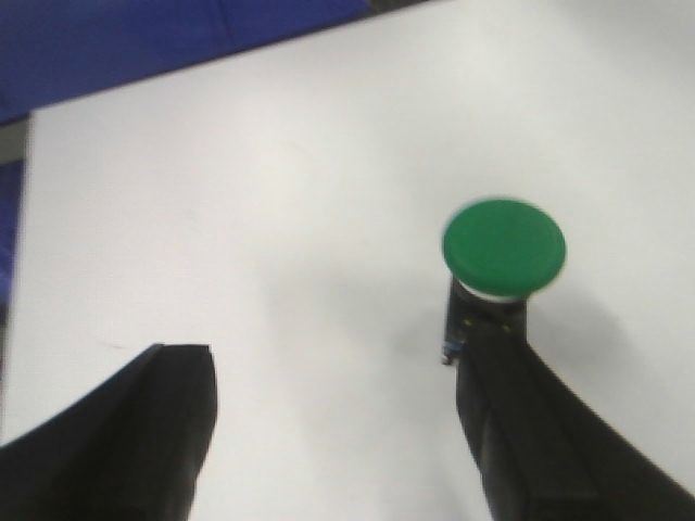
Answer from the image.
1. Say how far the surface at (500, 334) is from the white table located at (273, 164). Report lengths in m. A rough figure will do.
0.23 metres
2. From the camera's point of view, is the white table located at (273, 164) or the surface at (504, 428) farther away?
the white table located at (273, 164)
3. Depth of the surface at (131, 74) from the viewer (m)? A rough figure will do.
0.45 metres
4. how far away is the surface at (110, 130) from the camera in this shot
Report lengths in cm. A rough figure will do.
35 centimetres
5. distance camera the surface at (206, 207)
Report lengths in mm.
300 millimetres
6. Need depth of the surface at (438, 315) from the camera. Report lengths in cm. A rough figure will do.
24 centimetres
